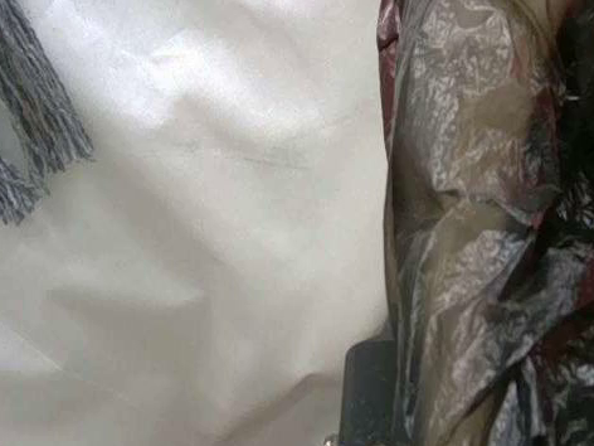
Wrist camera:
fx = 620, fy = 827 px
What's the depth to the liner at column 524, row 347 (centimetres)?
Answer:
8.6 cm
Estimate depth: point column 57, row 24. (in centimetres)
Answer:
25.3 cm
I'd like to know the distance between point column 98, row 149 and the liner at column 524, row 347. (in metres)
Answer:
0.216 m
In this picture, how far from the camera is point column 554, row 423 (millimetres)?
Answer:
83 mm
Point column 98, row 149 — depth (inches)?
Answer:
10.5 in
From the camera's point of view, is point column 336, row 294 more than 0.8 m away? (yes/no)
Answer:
no
